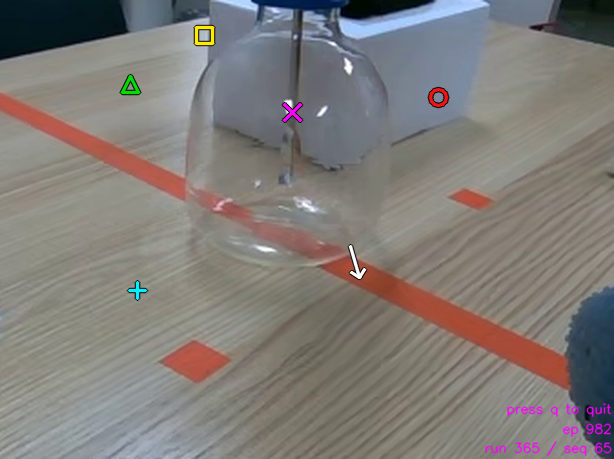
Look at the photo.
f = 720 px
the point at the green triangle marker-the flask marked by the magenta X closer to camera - The flask marked by the magenta X
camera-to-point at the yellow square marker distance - 704mm
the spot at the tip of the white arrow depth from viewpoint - 351mm
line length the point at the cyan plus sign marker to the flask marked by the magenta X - 105mm
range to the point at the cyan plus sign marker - 323mm
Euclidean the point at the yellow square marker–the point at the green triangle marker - 161mm
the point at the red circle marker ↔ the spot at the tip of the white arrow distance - 212mm
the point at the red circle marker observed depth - 520mm
